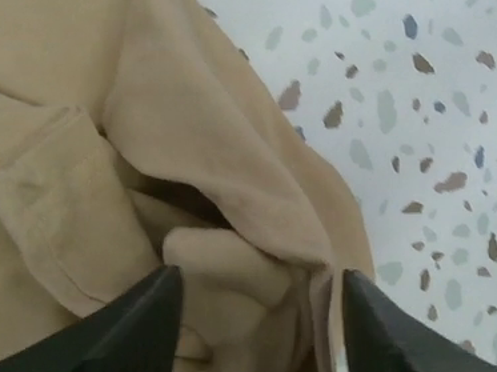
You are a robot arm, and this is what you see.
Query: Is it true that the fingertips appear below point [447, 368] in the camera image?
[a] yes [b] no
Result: b
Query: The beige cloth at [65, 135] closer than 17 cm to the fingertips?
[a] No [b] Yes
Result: b
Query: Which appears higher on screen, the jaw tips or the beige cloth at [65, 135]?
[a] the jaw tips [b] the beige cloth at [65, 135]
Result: b
